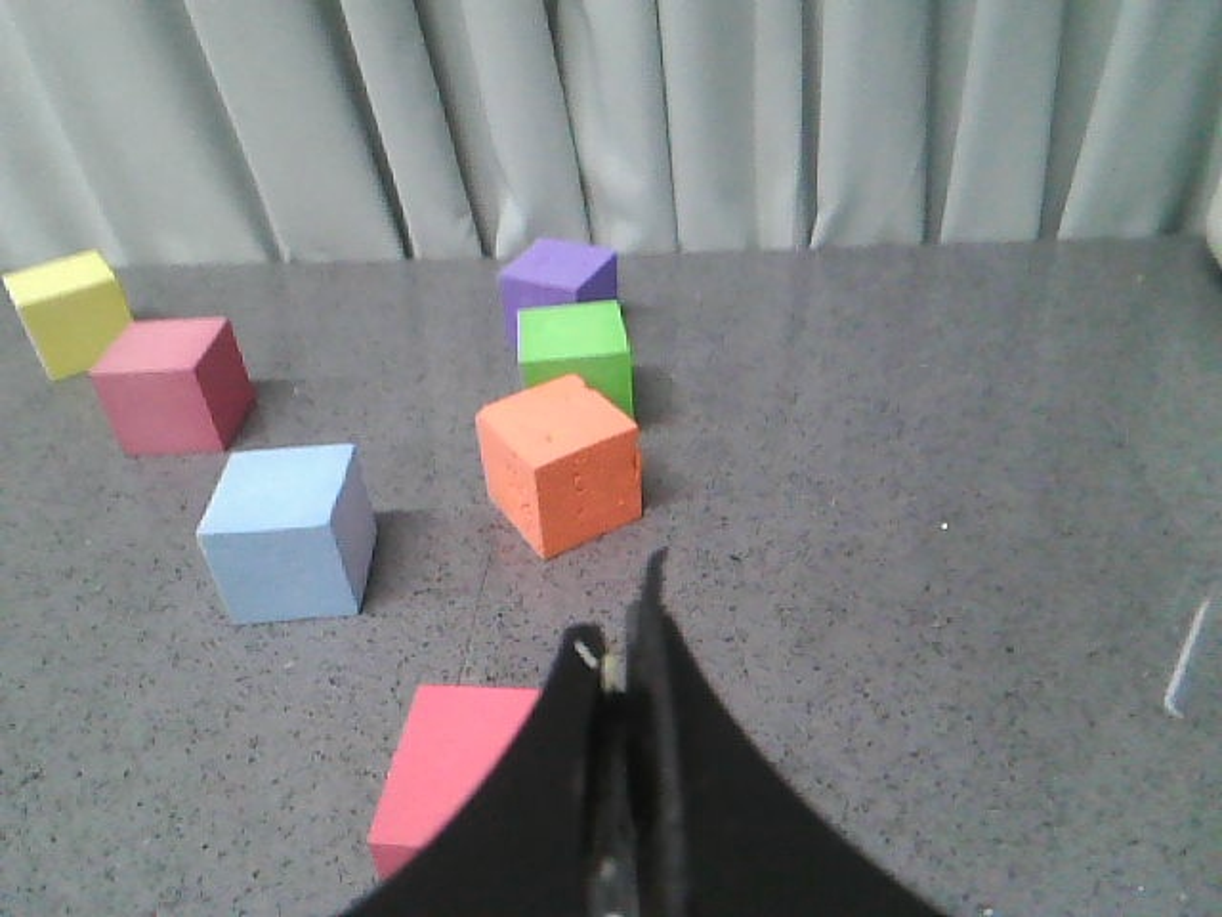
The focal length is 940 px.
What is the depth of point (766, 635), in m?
0.43
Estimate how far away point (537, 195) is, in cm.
74.2
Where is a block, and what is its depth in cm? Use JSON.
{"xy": [287, 533], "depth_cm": 41.8}
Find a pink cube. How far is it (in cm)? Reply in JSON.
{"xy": [172, 381], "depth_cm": 53.3}
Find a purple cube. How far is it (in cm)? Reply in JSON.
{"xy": [558, 272], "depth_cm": 60.5}
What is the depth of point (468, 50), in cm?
69.5
